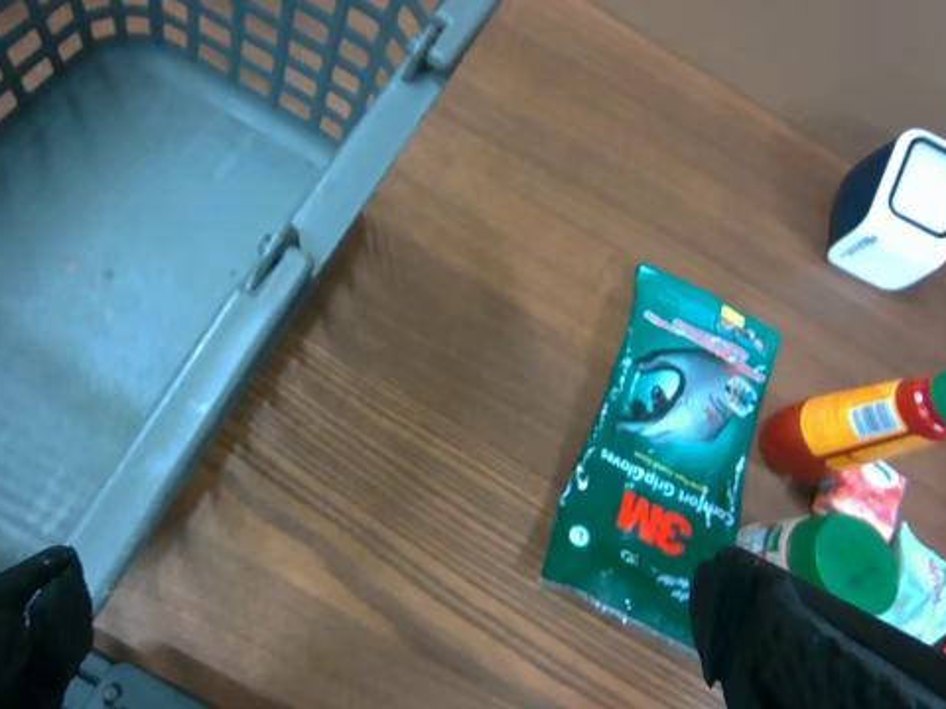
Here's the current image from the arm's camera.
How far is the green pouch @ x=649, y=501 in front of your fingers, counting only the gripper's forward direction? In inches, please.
12.1 in
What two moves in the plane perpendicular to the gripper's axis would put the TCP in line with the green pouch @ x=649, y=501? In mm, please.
right by 184 mm and down by 232 mm
